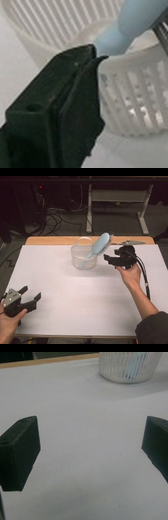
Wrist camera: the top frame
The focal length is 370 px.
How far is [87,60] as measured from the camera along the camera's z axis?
0.097 m

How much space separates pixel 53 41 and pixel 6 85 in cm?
5.7

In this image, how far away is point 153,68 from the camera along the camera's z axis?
0.185 meters

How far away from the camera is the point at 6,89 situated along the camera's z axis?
0.319m

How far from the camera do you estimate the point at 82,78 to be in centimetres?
9.0

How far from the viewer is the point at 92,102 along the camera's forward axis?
9.9 centimetres

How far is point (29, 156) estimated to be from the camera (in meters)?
0.078

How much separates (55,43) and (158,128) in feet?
0.354

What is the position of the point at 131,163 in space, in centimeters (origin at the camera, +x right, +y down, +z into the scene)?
(3.1, 5.2, 24.3)

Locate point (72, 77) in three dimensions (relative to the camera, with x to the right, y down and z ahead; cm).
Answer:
(-0.2, -0.2, 8.9)

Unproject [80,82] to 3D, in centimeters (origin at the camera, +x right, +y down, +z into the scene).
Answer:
(0.0, 0.0, 8.9)

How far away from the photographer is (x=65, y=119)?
0.080 meters

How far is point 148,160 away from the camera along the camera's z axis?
0.788 feet

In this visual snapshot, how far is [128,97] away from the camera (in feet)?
0.680
